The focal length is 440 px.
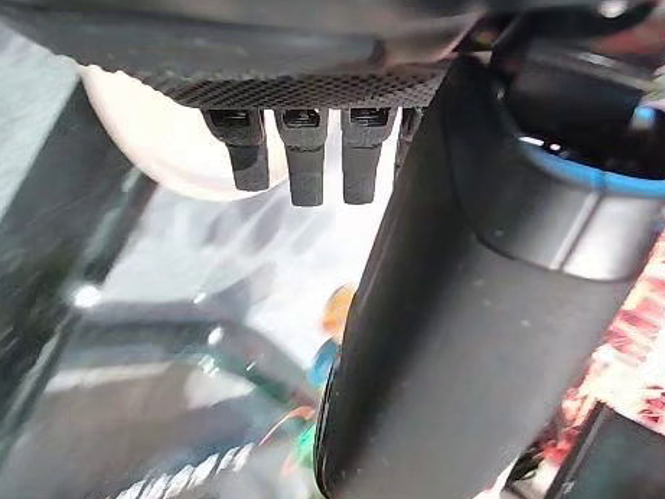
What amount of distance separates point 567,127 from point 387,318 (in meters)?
0.037

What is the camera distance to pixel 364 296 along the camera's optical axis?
0.250 ft

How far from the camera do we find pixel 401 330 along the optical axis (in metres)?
0.066

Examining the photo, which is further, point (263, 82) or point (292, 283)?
point (292, 283)

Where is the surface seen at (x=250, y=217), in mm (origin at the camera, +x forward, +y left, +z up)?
(394, 75, 29)

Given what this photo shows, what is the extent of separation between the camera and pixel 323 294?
536 millimetres

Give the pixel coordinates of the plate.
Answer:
(162, 152)

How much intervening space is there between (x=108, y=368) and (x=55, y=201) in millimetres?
148

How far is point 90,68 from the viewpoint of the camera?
18.9 centimetres

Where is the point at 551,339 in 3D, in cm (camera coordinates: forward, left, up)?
(5.9, -2.9, -1.2)

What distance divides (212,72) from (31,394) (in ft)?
1.020

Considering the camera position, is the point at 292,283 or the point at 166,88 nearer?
the point at 166,88

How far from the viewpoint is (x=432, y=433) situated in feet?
0.242

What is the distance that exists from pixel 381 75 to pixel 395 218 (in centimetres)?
2.9

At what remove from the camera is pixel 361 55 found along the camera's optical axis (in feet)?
0.202

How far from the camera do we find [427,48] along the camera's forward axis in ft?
0.200

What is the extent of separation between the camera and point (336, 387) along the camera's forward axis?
8.7 centimetres

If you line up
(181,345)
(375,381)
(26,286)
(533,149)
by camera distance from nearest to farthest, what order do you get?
(533,149), (375,381), (26,286), (181,345)
